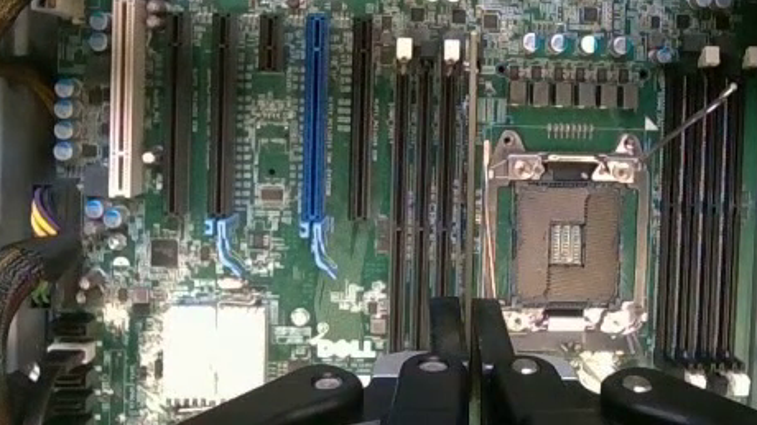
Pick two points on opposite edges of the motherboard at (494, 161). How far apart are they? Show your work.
Real size ≈ 30.8 cm
Endpoints: (79, 187), (754, 146)
Apparent size = √((754 - 79)² + (187 - 146)²) = 676 px
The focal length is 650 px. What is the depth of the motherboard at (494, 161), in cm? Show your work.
Distance = focal length × real size / apparent size = 650 × 30.8 / 676 = 29.6 cm
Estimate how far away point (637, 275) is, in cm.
30.0
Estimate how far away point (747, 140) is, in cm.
30.2
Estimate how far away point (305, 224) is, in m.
0.28
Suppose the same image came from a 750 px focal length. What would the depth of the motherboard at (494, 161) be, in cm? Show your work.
Distance = focal length × real size / apparent size = 750 × 30.8 / 676 = 34.2 cm
